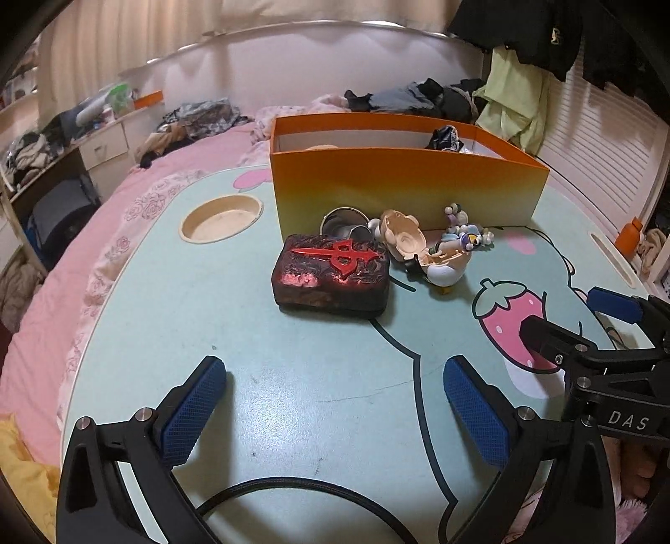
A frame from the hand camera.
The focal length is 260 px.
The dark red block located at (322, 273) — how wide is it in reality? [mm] 38 millimeters
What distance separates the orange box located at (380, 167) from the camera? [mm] 143 millimeters
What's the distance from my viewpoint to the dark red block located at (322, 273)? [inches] 4.8 inches
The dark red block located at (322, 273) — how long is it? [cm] 5.6 centimeters
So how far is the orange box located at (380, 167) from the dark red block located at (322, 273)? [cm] 7.6 centimeters
